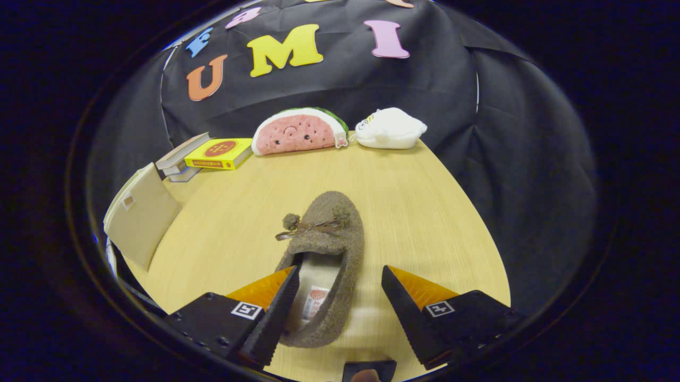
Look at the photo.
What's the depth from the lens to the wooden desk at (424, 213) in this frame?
0.269m
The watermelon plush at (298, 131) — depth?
0.447m
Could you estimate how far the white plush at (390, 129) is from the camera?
0.415m
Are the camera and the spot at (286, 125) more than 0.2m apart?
Yep
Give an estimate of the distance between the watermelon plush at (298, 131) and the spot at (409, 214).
0.386m
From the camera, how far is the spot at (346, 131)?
0.499m
